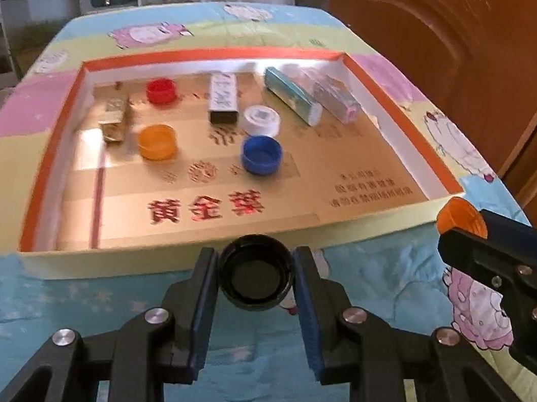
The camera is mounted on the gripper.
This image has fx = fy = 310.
Q: Give the horizontal direction the orange cap located at <458, 213> has to move in to be centred in the image.
[A] right [B] left
A: B
Q: If someone dragged the white cap located at <258, 120> to the orange cap located at <458, 213>, would that drag bring the object closer to the camera or farther from it?
[A] closer [B] farther
A: A
Q: Relative to where the orange cap located at <458, 213> is in the frame, is the white cap located at <258, 120> up or down?
[A] up [B] down
A: A
Q: From the camera's view, does the white cap located at <258, 120> sit to the right or to the left of the orange cap located at <458, 213>?
[A] left [B] right
A: A
Q: Getting the orange cap located at <458, 213> to the blue cap located at <261, 156> means moving it which way on screen, right or left?
[A] left [B] right
A: A
